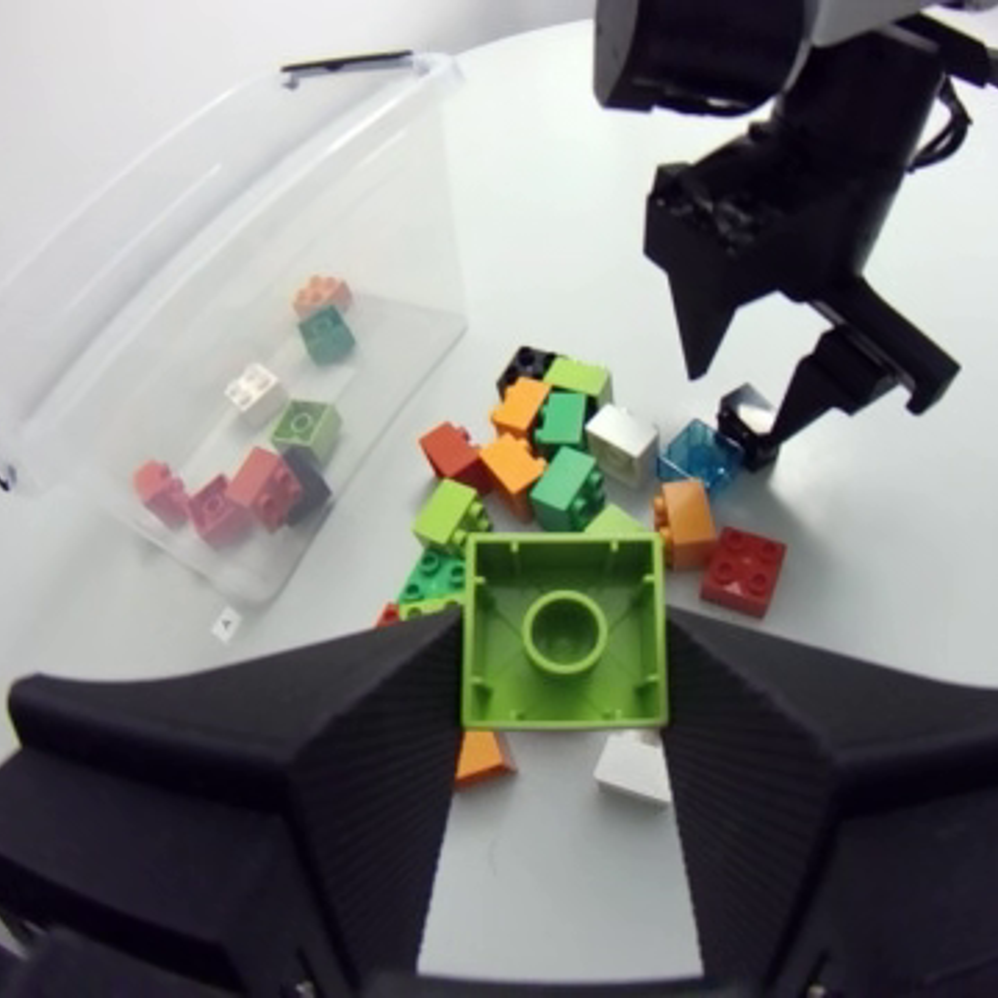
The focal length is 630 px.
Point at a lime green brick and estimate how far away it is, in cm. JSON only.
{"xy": [566, 600], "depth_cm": 9.4}
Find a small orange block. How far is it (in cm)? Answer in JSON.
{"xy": [683, 503], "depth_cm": 27.6}
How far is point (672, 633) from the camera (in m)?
0.088
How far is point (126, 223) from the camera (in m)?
0.290
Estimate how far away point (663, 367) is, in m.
0.365
